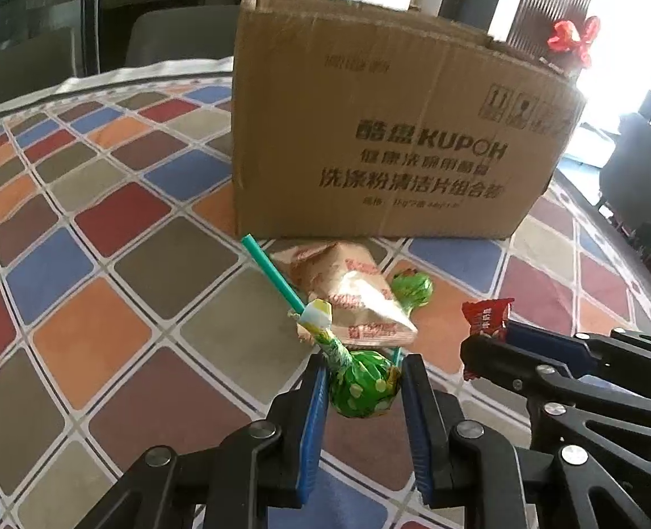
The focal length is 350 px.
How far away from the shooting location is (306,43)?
0.463ft

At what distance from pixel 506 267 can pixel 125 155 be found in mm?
371

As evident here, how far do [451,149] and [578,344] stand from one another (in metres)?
0.135

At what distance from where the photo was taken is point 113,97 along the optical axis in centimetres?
41.5

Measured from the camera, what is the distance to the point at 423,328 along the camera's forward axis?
0.668ft

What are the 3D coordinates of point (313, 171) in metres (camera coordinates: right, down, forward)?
(-0.008, -0.054, 0.200)

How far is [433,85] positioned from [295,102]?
0.242ft

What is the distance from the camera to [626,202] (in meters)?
1.000

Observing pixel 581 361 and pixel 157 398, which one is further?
pixel 157 398

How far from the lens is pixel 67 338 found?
16.5 cm

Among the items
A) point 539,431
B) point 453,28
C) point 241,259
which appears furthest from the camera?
point 453,28

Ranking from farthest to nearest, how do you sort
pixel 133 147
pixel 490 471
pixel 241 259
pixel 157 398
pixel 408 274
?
pixel 133 147, pixel 241 259, pixel 408 274, pixel 157 398, pixel 490 471

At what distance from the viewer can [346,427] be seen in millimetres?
157

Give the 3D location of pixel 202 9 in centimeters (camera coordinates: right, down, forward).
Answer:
(-26.3, -50.9, 53.6)

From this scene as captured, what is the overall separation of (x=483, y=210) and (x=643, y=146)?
1268mm

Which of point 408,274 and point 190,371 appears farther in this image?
point 408,274

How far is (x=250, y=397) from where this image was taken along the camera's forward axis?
0.162m

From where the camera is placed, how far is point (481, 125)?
0.185m

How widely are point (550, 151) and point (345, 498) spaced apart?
0.828ft

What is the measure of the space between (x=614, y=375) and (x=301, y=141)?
202mm

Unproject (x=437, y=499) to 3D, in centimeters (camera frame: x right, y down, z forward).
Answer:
(2.3, 5.1, 6.0)

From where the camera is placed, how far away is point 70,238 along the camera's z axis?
21.8 cm

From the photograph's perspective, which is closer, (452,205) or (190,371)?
(190,371)
